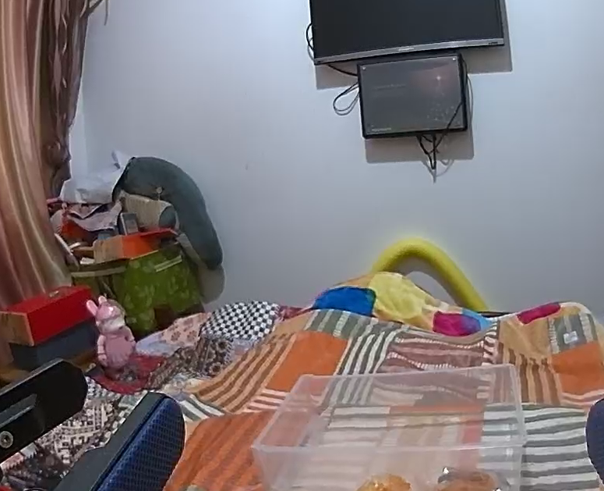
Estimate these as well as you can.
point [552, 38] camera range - 146cm
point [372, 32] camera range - 165cm
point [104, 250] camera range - 180cm
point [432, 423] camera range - 52cm
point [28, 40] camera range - 192cm
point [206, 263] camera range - 206cm
